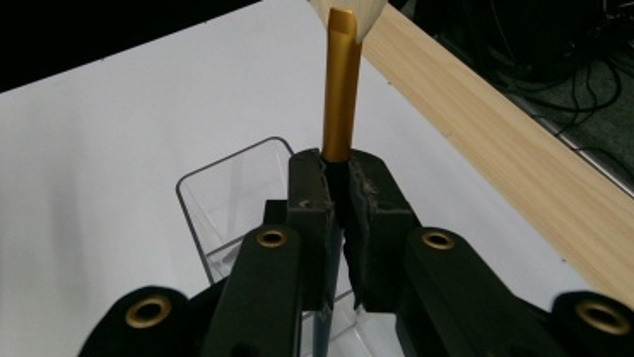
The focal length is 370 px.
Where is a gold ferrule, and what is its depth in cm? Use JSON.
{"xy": [344, 48], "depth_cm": 8.3}
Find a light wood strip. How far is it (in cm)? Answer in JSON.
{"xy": [598, 226], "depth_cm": 27.9}
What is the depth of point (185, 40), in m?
0.427
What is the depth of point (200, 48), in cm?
41.5
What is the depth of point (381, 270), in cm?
7.5
